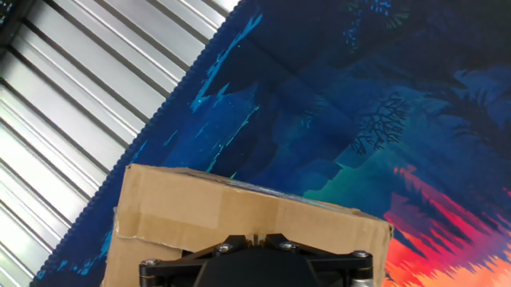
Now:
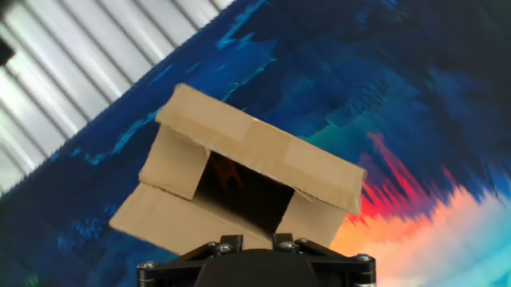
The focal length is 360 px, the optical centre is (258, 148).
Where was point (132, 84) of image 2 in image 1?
[108, 173]
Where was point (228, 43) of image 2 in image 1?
[203, 102]
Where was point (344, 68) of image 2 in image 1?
[344, 97]
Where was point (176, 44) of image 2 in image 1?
[146, 118]
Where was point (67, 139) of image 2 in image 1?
[52, 251]
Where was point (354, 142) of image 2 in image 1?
[380, 183]
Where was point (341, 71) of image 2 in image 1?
[341, 101]
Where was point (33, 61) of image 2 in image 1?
[4, 173]
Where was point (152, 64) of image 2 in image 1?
[125, 147]
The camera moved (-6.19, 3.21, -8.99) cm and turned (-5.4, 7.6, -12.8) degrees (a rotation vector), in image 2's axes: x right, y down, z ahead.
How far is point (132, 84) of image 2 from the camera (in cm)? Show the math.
Match in image 1: (108, 173)
Lens distortion: small
Without the rotation = (108, 173) rotated by (5.4, -7.6, 12.8) degrees = (50, 98)
Disparity in x = 50 − 132 = -82 px
Pixels from centre = 50 − 258 = -208 px
Depth = (focal length × move right − pixels from centre × move ahead) ÷ disparity = (360 × (-6.19) − (-208) × (-8.99)) ÷ (-82) = (-2228.4 − 1869.92) ÷ (-82) = -4098.32 ÷ (-82) = 50.0 cm
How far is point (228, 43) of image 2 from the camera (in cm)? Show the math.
Match in image 1: (203, 102)
Lens distortion: small
Without the rotation = (203, 102) rotated by (5.4, -7.6, 12.8) degrees = (168, 48)
Disparity in x = 168 − 228 = -60 px
Pixels from centre = 168 − 258 = -90 px
Depth = (focal length × move right − pixels from centre × move ahead) ÷ disparity = (360 × (-6.19) − (-90) × (-8.99)) ÷ (-60) = (-2228.4 − 809.1) ÷ (-60) = -3037.5 ÷ (-60) = 50.6 cm
